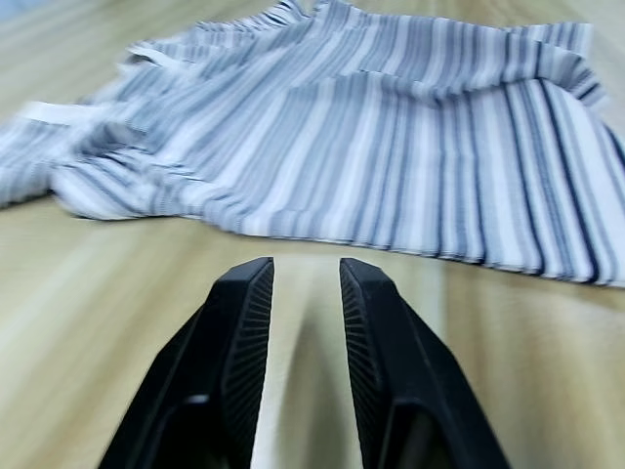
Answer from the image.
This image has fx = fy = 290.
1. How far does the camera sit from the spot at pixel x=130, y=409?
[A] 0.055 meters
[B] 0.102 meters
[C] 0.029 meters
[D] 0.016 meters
A
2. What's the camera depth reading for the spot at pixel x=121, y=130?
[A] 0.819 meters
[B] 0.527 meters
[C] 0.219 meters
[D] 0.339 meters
C
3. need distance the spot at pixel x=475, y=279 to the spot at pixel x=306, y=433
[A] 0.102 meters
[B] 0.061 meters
A
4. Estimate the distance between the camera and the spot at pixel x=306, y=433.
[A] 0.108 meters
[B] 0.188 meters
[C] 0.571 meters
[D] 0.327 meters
A
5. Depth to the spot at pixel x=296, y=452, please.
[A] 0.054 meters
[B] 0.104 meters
B
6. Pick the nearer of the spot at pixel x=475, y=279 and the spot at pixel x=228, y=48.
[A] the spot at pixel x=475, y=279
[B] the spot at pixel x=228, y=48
A
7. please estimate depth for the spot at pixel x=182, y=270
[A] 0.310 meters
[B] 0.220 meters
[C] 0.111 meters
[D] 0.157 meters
D
